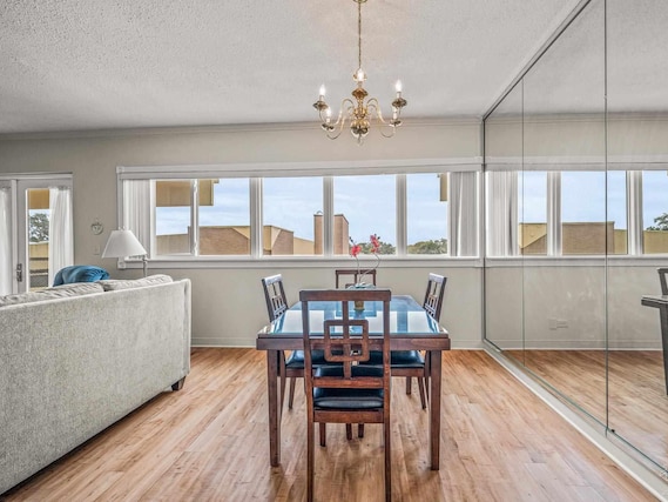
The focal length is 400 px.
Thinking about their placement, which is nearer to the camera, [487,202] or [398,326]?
[398,326]

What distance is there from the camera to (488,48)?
2938 millimetres

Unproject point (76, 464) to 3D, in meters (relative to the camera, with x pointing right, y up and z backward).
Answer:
(-1.37, -1.14, -2.19)

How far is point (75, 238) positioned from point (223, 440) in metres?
3.89

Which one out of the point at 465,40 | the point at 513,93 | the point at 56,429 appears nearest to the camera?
the point at 56,429

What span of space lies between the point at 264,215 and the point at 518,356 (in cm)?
309

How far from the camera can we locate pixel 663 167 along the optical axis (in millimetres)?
1654

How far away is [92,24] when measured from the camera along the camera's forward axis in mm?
2678

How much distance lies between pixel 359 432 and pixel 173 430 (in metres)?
1.18

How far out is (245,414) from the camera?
279 cm

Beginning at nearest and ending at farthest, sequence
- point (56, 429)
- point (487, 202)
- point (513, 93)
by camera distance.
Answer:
1. point (56, 429)
2. point (513, 93)
3. point (487, 202)

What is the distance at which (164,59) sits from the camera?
10.3ft

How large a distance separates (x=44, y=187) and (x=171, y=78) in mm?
2978

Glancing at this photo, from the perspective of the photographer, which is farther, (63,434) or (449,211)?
(449,211)

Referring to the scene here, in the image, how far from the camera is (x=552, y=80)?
110 inches

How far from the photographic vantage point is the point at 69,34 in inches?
111

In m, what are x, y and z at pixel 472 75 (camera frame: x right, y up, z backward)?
(1.20, 1.51, -3.40)

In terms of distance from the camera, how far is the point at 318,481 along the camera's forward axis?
195 cm

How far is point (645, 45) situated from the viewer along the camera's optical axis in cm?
180

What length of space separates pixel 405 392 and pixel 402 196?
2.27m

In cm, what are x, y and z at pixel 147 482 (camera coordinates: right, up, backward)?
(-92, -114, -201)

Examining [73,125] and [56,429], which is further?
[73,125]

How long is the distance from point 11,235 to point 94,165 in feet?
4.93
